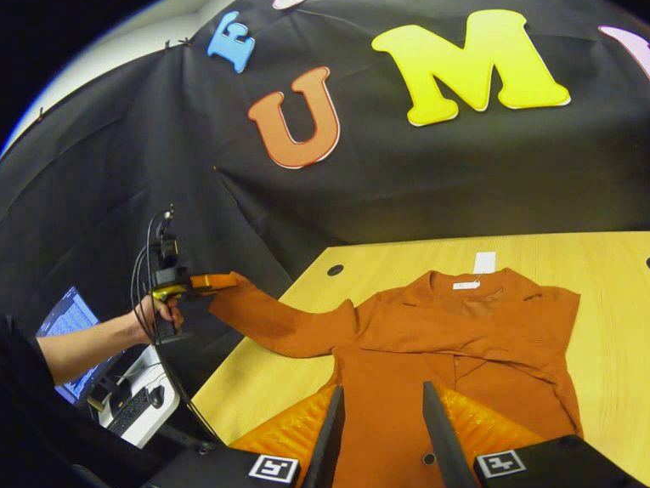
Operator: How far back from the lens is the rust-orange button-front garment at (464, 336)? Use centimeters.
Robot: 38.1 centimeters.
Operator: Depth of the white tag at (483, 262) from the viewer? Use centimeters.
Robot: 54.8 centimeters.
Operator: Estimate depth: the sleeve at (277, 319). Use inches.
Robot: 22.6 inches.
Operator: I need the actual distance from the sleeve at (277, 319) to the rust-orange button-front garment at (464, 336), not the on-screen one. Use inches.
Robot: 15.2 inches.
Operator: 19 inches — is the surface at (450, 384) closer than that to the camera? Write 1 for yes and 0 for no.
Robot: 1
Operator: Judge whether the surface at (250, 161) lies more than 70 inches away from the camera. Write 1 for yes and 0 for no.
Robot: 0
